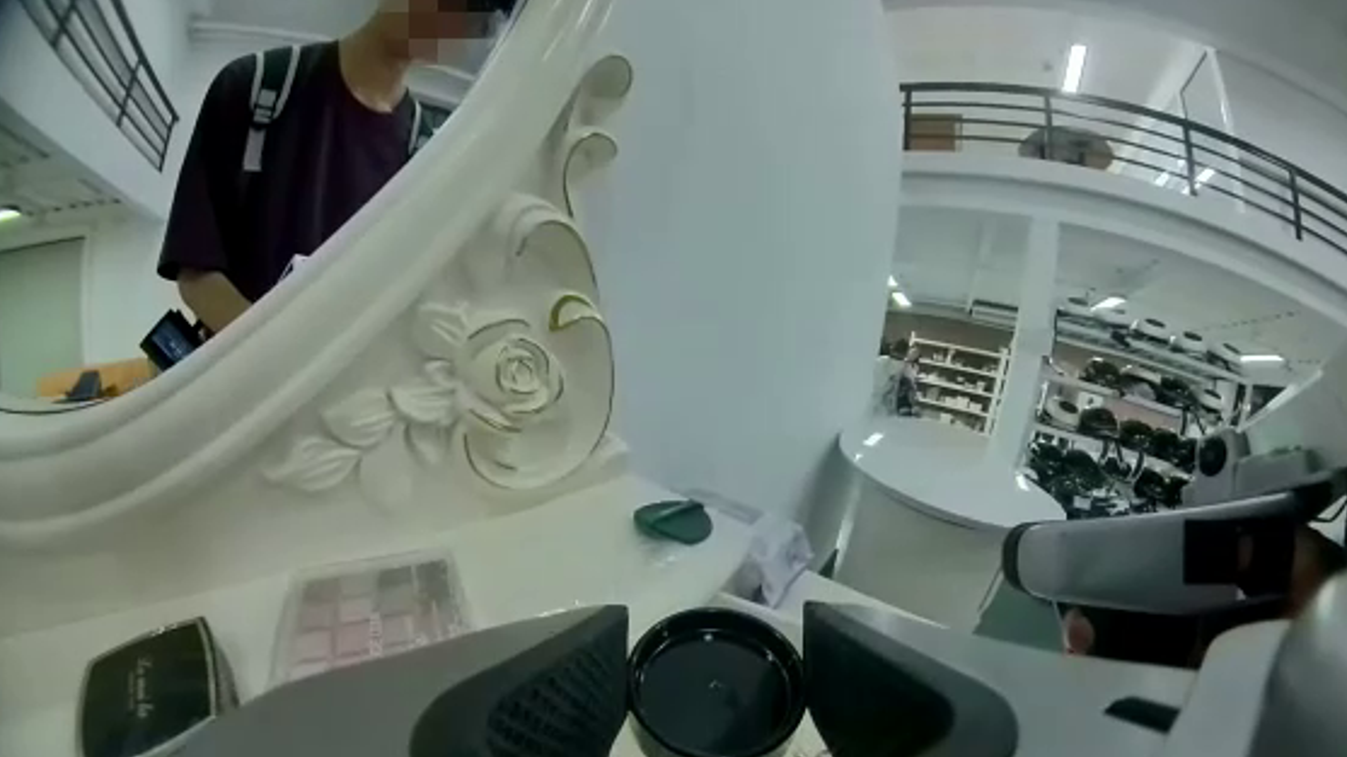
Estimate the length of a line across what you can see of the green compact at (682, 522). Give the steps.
Real size: about 5.5 cm
Edge pixels: (634, 522), (712, 522)
Size in the image = 712 - 634 = 78 px
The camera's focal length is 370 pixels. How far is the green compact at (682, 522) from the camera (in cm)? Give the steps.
Depth = focal length * real size / size in the image = 370 * 5.5 / 78 = 26.1 cm
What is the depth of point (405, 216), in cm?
12.8
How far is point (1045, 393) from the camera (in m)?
2.498
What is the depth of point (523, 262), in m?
0.197
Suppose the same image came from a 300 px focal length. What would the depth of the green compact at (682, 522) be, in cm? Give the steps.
Depth = focal length * real size / size in the image = 300 * 5.5 / 78 = 21.2 cm
